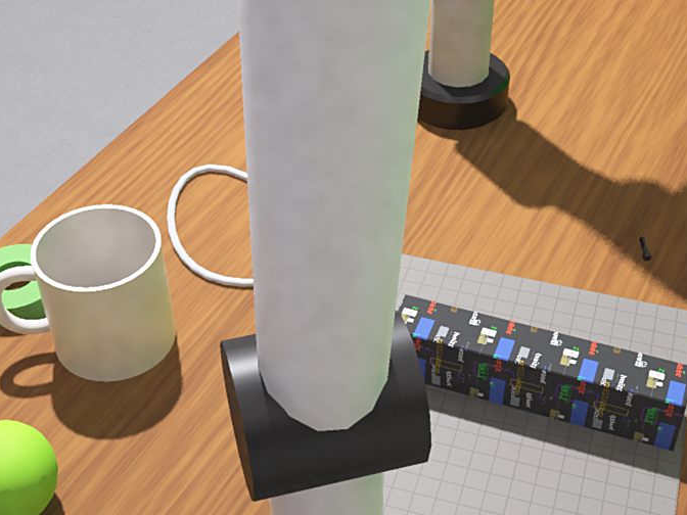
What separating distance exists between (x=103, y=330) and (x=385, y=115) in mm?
445

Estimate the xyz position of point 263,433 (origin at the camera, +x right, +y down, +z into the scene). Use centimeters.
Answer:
(-3.5, 7.6, 48.6)

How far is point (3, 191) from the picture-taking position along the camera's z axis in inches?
79.89

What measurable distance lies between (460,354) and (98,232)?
0.270 meters

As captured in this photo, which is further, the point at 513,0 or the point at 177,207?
the point at 513,0

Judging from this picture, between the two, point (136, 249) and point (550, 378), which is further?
point (136, 249)

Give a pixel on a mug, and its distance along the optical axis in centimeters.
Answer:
(102, 316), 73.8 centimeters

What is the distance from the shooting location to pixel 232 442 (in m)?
0.740

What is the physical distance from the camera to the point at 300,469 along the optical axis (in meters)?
0.496

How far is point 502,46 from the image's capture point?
109.3 cm

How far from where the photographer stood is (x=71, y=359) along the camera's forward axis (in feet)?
2.544

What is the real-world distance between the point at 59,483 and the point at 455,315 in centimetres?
28.1

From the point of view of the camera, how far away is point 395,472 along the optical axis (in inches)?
28.30

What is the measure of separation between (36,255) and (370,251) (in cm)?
41.4

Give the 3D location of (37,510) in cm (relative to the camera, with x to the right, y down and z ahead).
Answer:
(-18.4, 15.2, 67.4)

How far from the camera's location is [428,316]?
759 mm

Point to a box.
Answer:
[549,372]

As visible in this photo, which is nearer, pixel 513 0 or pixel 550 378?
pixel 550 378

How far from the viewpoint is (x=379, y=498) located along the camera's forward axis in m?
0.560
